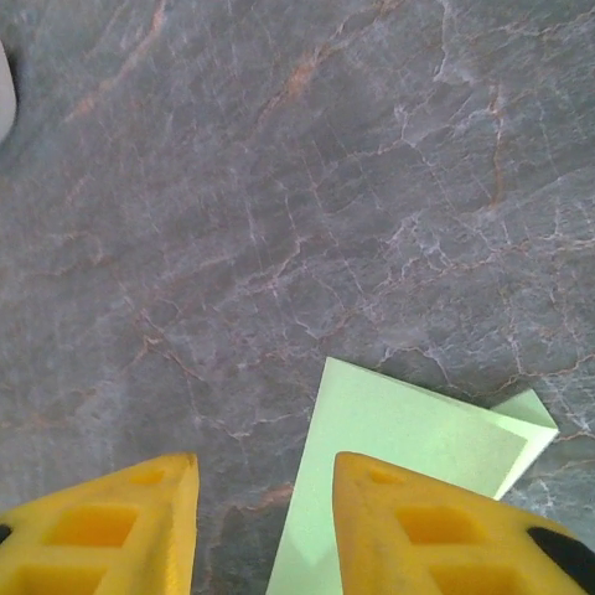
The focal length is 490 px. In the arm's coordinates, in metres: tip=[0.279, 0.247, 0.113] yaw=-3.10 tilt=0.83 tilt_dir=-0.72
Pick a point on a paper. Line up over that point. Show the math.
Paper: at (446, 439)
Going straight down, the gripper lands at: (435, 413)
Error right in the image ≈ 0.004 m
Error up in the image ≈ -0.008 m
Image right, in the arm's axes = (cos(yaw), sin(yaw)) = (cos(-3.10), sin(-3.10)) = (-0.999, -0.042)
Image up, in the arm's axes = (-sin(yaw), cos(yaw)) = (0.042, -0.999)
Move = error right × image right + error up × image up = 0.004 × (-0.999, -0.042) + (-0.008) × (0.042, -0.999) = (-0.004, 0.008) m
Target = tip + move = (0.279, 0.247) + (-0.004, 0.008) = (0.275, 0.255) m
Length of the move = √((-0.004)² + 0.008²) = 0.009 m
Lined up before moving (within 0.02 m)? 0.009 < 0.02, so yes
